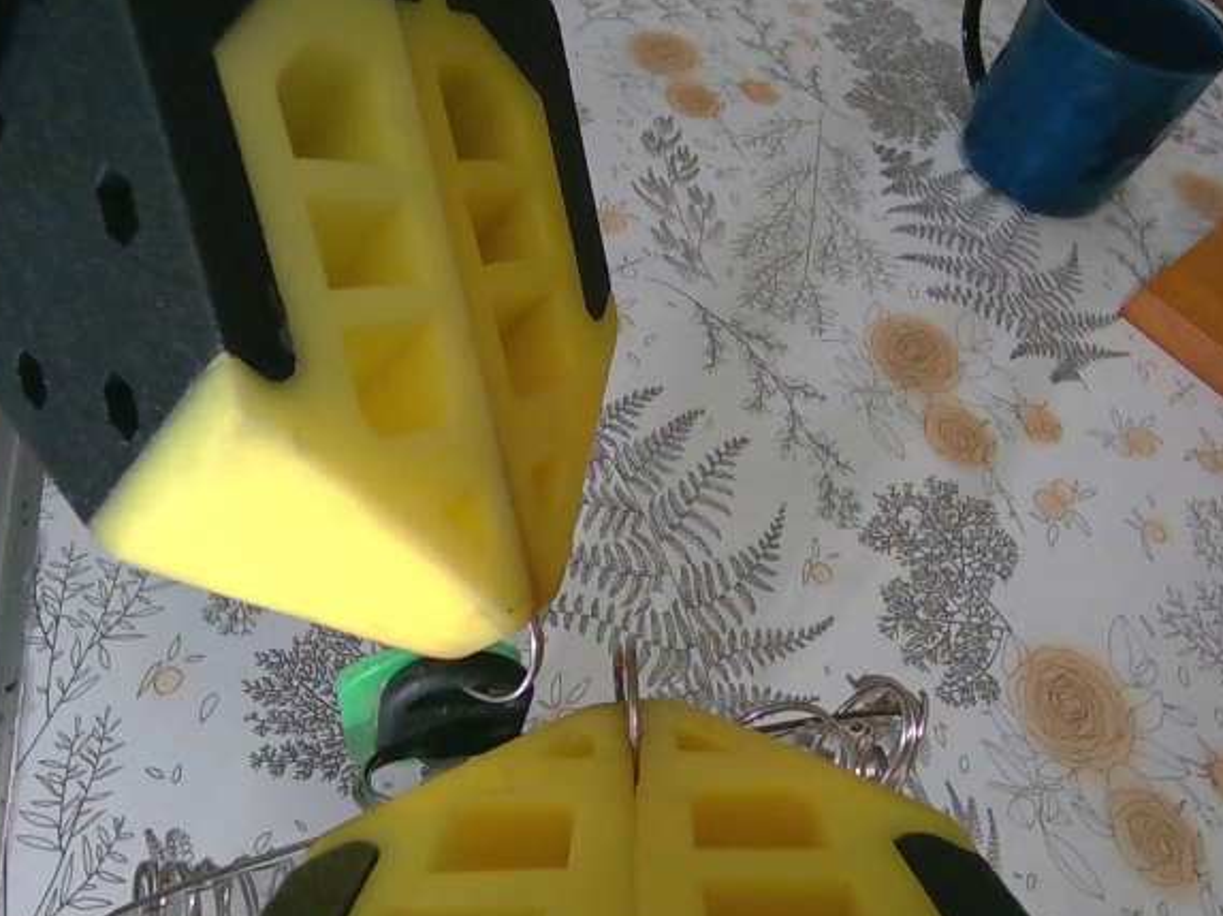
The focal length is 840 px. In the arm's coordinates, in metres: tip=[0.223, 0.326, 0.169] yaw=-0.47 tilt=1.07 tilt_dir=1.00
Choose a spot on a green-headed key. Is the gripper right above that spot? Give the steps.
Green-headed key: at (387, 690)
Going straight down, the gripper lands at: (526, 900)
Gap right in the image ≈ -0.028 m
Gap up in the image ≈ 0.007 m
Image right, in the arm's axes = (cos(yaw), sin(yaw)) = (cos(-0.47), sin(-0.47)) = (0.892, -0.453)
Image up, in the arm's axes = (-sin(yaw), cos(yaw)) = (0.453, 0.892)
Move = gap right × image right + gap up × image up = -0.028 × (0.892, -0.453) + 0.007 × (0.453, 0.892) = (-0.022, 0.019) m
Target = tip + move = (0.223, 0.326) + (-0.022, 0.019) = (0.201, 0.345) m
Length of the move = √((-0.022)² + 0.019²) = 0.029 m
Lined up (within 0.02 m)? 0.029 ≥ 0.02, so no
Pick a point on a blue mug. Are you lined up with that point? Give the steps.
Blue mug: at (1087, 75)
Going straight down, the gripper lands at: (526, 900)
Gap right in the image ≈ 0.216 m
Gap up in the image ≈ 0.298 m
Image right, in the arm's axes = (cos(yaw), sin(yaw)) = (cos(-0.47), sin(-0.47)) = (0.892, -0.453)
Image up, in the arm's axes = (-sin(yaw), cos(yaw)) = (0.453, 0.892)
Move = gap right × image right + gap up × image up = 0.216 × (0.892, -0.453) + 0.298 × (0.453, 0.892) = (0.328, 0.168) m
Target = tip + move = (0.223, 0.326) + (0.328, 0.168) = (0.551, 0.494) m
Length of the move = √(0.328² + 0.168²) = 0.369 m
Lined up (within 0.02 m)? 0.369 ≥ 0.02, so no
